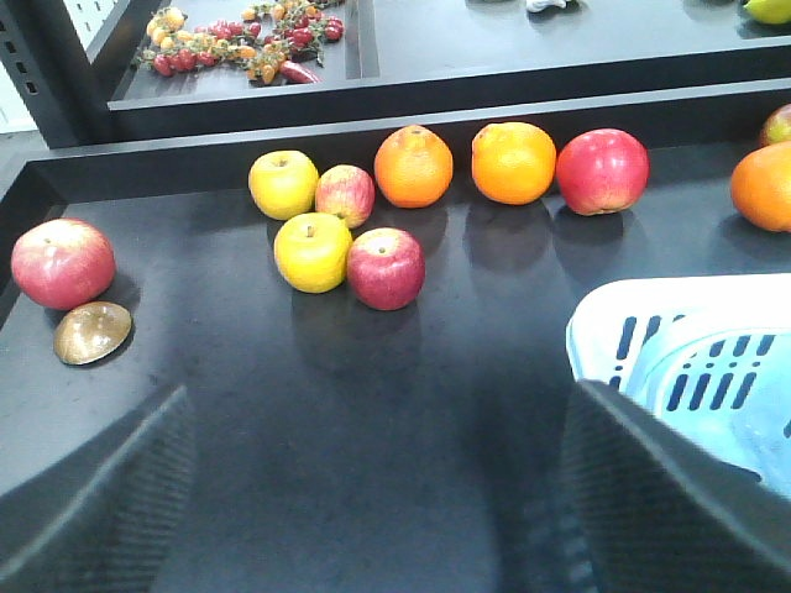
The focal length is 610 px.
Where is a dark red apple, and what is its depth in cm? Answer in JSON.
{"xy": [62, 260], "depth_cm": 59.7}
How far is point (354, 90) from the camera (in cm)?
80.8
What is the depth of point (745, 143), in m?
0.77
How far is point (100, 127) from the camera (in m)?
0.79
